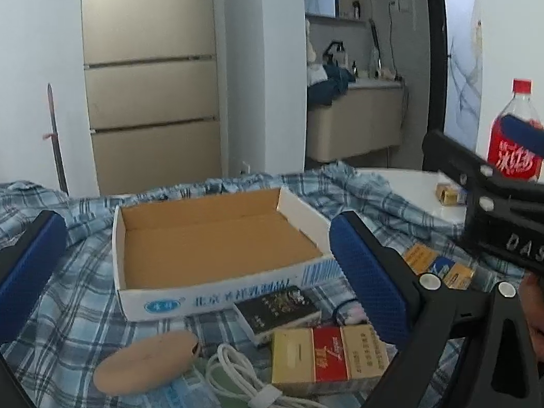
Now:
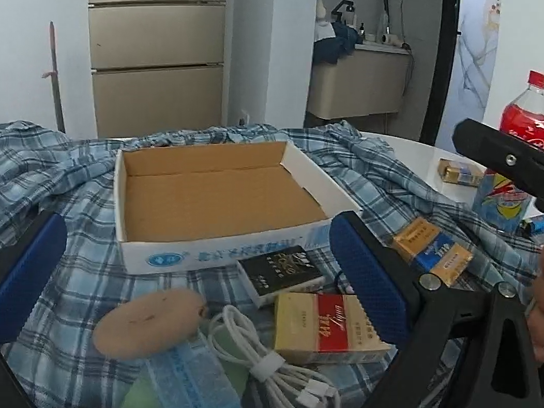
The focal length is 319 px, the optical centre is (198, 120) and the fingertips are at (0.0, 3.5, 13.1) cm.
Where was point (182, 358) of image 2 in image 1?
[179, 393]
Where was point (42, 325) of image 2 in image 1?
[45, 368]
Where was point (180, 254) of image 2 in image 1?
[177, 300]
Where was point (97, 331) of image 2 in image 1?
[98, 373]
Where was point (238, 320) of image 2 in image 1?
[233, 357]
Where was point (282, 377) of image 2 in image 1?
out of view
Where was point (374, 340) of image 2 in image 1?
[374, 364]
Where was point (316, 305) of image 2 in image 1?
[312, 338]
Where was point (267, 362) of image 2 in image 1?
[263, 394]
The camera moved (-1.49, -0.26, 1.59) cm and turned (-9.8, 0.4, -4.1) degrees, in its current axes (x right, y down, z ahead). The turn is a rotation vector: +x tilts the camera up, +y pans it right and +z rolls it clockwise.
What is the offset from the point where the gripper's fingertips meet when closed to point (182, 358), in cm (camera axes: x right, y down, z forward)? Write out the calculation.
Match in image 1: (179, 393)
Lens distortion: too large to triangulate
Depth: about 15.2 cm
Right of the camera: about -1.0 cm
Down from the camera: about 14.2 cm
Offset = (right, down, depth) - fingertips = (-1.0, 14.2, 15.2) - (0.0, 3.5, 13.1) = (-1.0, 10.7, 2.1) cm
Between the fingers? no
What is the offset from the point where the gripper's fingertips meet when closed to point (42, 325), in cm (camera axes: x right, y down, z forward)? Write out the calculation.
Match in image 1: (45, 368)
Lens distortion: too large to triangulate
Depth: about 18.0 cm
Right of the camera: about -11.7 cm
Down from the camera: about 15.3 cm
Offset = (right, down, depth) - fingertips = (-11.7, 15.3, 18.0) - (0.0, 3.5, 13.1) = (-11.7, 11.8, 4.9) cm
Between the fingers? no
